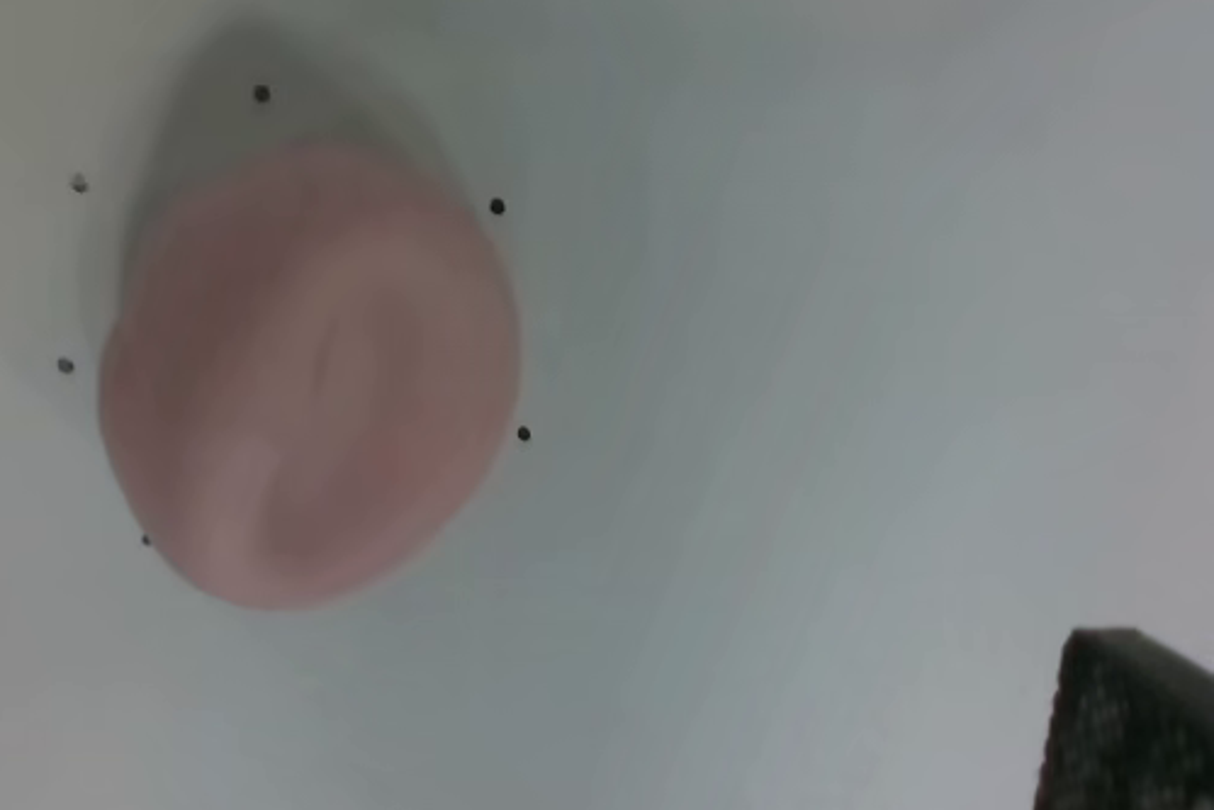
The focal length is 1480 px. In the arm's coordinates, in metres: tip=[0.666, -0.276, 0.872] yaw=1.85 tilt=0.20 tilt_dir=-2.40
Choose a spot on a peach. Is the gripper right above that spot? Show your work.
Peach: at (307, 402)
Spot straight below the gripper: (495, 411)
Gap right in the picture ≈ -0.026 m
Gap up in the picture ≈ 0.004 m
Picture right, in the arm's axes = (cos(yaw), sin(yaw)) = (cos(1.85), sin(1.85)) = (-0.276, 0.961)
Picture up, in the arm's axes = (-sin(yaw), cos(yaw)) = (-0.961, -0.276)
Move = gap right * picture right + gap up * picture up = -0.026 * (-0.276, 0.961) + 0.004 * (-0.961, -0.276) = (0.003, -0.026) m
Target = tip + move = (0.666, -0.276) + (0.003, -0.026) = (0.669, -0.302) m
Length of the move = sqrt(0.003^2 + (-0.026)^2) = 0.026 m
Lined up (within 0.02 m)? 0.026 >= 0.02, so no
